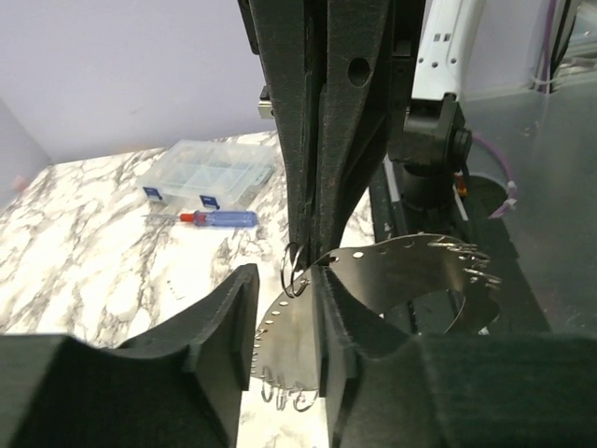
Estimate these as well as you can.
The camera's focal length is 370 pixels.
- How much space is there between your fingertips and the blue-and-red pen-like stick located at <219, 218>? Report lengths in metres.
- Something like 0.41 m.
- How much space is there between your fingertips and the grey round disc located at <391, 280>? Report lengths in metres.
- Something like 0.04 m.
